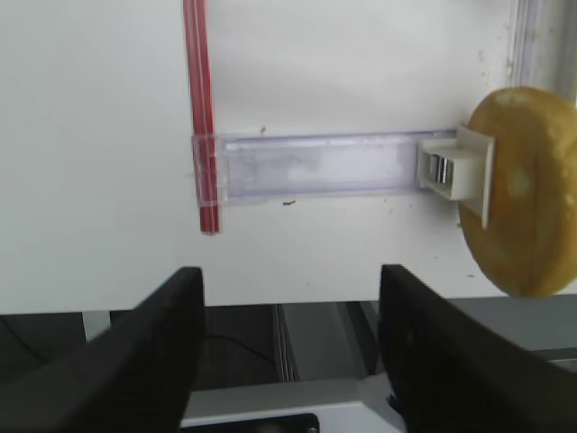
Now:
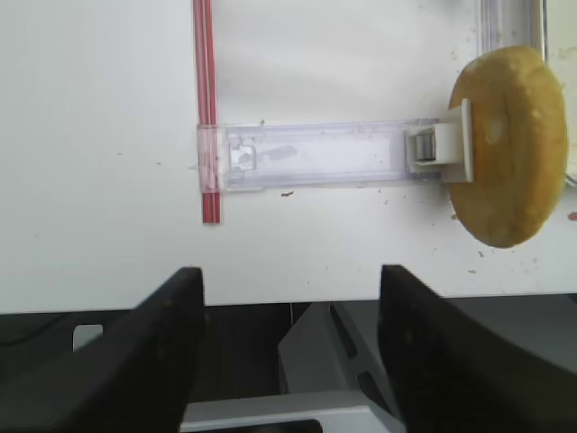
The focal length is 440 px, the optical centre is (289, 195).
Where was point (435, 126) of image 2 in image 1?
[454, 160]
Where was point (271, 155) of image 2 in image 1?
[273, 164]
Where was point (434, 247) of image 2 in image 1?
[436, 254]
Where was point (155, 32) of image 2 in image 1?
[137, 24]
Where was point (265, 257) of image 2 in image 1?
[267, 265]
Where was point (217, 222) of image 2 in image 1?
[216, 231]
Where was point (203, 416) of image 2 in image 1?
[210, 411]
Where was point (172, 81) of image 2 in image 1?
[161, 84]
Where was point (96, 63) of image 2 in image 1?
[72, 62]
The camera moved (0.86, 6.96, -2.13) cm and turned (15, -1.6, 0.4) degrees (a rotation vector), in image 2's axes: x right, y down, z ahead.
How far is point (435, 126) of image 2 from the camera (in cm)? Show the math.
Same point in image 1: (454, 160)
Lens distortion: small
Corrected for the turn = (454, 160) rotated by (-15, 1.6, -0.4) degrees = (471, 275)
Parallax in y = 275 − 126 = 149 px
Pixels from centre = 275 − 195 = 80 px
Depth = (focal length × move down − pixels from centre × move ahead) ÷ parallax = (440 × 6.96 − 80 × (-2.13)) ÷ 149 = (3062.4 − (-170.4)) ÷ 149 = 3232.8 ÷ 149 = 21.7 cm
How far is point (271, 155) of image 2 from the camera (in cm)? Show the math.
Same point in image 1: (273, 164)
Lens distortion: small
Corrected for the turn = (273, 164) rotated by (-15, 1.6, -0.4) degrees = (285, 280)
Parallax in y = 280 − 155 = 125 px
Pixels from centre = 280 − 195 = 85 px
Depth = (focal length × move down − pixels from centre × move ahead) ÷ parallax = (440 × 6.96 − 85 × (-2.13)) ÷ 125 = (3062.4 − (-181.05)) ÷ 125 = 3243.45 ÷ 125 = 25.9 cm
